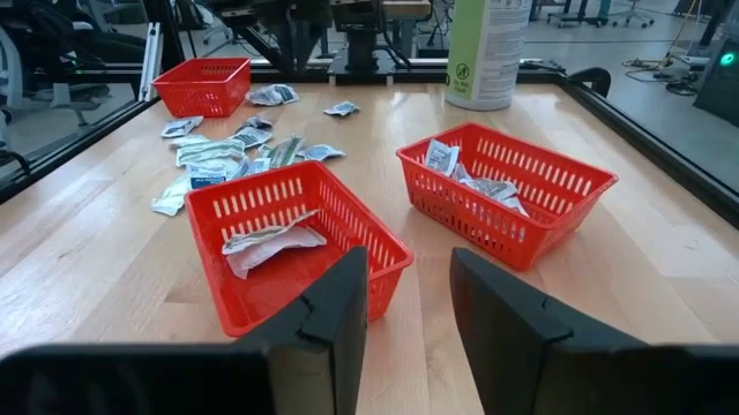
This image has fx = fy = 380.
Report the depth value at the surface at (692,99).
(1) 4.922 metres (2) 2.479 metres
2

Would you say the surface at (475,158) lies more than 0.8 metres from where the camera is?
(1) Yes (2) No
2

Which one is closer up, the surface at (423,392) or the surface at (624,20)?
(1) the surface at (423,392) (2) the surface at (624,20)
1

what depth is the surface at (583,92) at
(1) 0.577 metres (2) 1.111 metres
1

